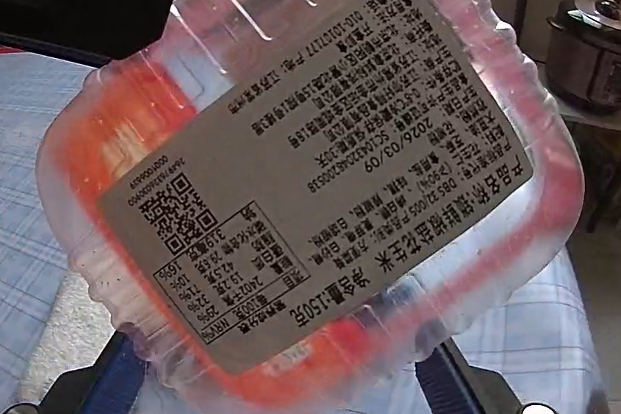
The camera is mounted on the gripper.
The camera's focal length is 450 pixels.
[request] Setting something down next to the pressure cooker at 599,47 but not between the label at 366,143 and the pressure cooker at 599,47, which side of the pressure cooker at 599,47 should it go, right or left?
A) right
B) left
[reply] A) right
[request] If the label at 366,143 were spun around to face directly away from the pressure cooker at 599,47, which side of the picture would it be facing, right or left?
A) left
B) right
[reply] A) left
[request] Counting pixel rows from the top of the image, which of the pressure cooker at 599,47 or the label at 366,143 has the higher row index?
A) the pressure cooker
B) the label
[reply] B) the label
